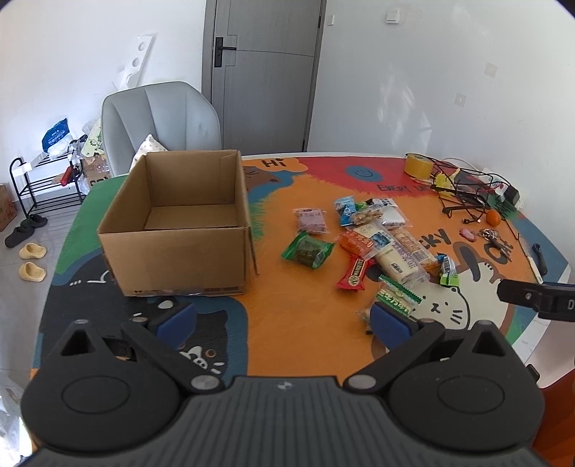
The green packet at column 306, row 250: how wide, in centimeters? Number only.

3.6

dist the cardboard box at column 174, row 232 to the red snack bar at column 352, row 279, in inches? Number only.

8.3

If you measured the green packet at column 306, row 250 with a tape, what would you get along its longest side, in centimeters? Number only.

5.0

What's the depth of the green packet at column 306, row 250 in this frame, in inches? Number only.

13.1

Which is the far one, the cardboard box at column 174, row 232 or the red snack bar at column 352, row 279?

red snack bar

